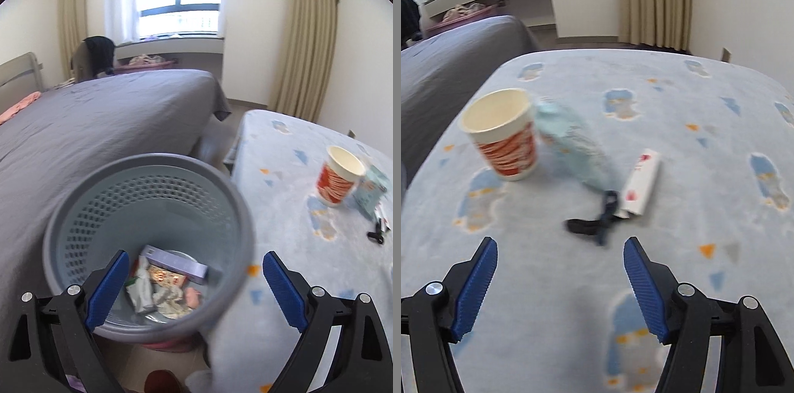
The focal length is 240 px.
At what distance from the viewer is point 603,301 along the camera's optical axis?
0.172 metres

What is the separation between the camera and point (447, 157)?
10.57 inches

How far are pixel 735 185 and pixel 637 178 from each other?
4.78 inches

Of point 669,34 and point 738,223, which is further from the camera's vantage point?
point 669,34

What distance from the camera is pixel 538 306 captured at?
0.553ft

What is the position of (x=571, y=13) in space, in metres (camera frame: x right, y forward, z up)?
(-0.143, 1.436, 1.434)

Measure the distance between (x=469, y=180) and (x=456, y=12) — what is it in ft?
7.574

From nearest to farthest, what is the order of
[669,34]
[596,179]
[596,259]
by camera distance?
[596,259], [596,179], [669,34]

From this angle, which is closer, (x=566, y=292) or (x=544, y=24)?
(x=566, y=292)

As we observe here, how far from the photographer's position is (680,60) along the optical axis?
1.407 feet

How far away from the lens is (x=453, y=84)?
544 millimetres

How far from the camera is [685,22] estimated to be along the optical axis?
126.9cm

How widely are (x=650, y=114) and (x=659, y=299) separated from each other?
278 mm

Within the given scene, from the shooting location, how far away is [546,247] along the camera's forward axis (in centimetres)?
19.9

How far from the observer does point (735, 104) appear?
0.332m

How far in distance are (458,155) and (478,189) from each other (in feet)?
0.254

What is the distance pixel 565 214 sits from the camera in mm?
219

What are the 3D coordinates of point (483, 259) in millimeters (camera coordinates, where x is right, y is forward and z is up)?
(-48, 91, -28)

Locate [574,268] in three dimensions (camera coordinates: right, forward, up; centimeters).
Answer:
(-1.8, 18.9, -6.0)

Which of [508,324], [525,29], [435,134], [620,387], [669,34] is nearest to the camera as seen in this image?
[620,387]

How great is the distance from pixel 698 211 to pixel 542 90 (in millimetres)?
302

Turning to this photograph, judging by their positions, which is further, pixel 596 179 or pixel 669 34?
pixel 669 34

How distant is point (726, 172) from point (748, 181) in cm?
3.1
